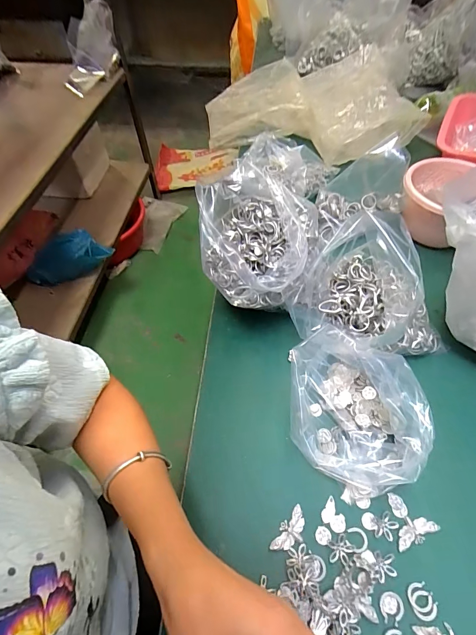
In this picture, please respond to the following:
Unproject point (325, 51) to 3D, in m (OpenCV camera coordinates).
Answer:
(0.215, -0.645, 0.885)

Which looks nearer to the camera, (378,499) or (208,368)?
(378,499)

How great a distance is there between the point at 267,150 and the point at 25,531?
0.629 m

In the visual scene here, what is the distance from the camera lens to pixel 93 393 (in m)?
0.311

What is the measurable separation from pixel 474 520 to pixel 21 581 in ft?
1.275

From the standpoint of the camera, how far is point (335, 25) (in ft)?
2.946

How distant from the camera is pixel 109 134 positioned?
6.932 feet

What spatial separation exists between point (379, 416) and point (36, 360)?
1.085 feet

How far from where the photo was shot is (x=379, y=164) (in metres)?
0.541

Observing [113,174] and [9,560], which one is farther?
[113,174]

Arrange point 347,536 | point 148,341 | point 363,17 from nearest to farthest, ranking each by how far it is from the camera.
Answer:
point 347,536
point 363,17
point 148,341

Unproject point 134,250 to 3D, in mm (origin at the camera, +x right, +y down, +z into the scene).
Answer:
(-457, -289, 1546)

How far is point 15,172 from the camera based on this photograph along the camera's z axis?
980mm

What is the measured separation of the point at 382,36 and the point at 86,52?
94.4 cm

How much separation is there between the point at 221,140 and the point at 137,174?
3.096 ft

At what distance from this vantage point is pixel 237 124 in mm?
732

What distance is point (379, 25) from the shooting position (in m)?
0.838

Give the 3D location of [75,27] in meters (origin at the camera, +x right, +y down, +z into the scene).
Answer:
(-0.520, -0.921, 1.182)

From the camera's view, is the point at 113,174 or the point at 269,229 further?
the point at 113,174

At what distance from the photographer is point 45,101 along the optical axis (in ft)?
4.120

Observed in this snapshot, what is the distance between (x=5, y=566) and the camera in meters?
0.166

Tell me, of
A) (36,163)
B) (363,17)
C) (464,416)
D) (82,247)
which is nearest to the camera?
(464,416)

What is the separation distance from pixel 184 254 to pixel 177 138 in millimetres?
840
